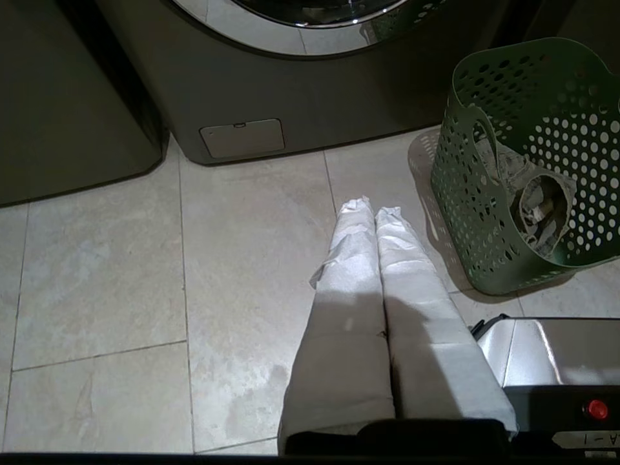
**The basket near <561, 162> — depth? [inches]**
Approx. 31.6 in.

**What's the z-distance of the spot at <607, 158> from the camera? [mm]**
Approx. 691 mm.

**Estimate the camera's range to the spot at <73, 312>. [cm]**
Approx. 89.1 cm.

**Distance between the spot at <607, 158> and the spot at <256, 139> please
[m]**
Approx. 0.673 m.

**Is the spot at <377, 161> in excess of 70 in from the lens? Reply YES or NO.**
NO.

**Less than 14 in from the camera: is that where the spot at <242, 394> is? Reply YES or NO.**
NO.

